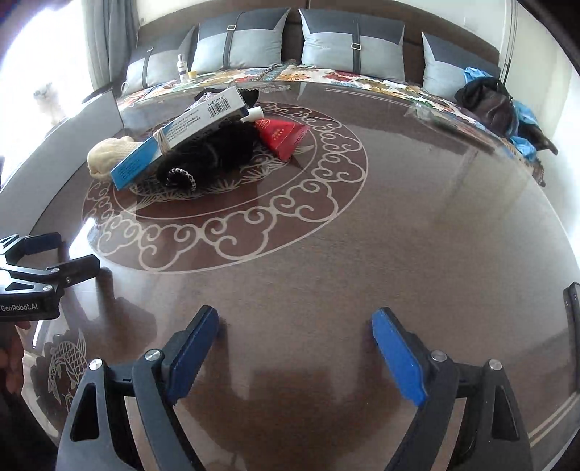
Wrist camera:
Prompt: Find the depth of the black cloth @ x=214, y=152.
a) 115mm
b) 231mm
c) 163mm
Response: c

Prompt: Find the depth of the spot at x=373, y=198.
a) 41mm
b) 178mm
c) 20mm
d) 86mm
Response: b

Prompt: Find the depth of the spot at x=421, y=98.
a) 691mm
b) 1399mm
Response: a

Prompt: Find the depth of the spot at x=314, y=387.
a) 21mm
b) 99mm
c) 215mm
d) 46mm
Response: b

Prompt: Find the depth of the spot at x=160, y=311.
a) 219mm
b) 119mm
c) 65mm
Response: b

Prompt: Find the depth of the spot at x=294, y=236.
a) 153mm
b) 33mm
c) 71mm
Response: a

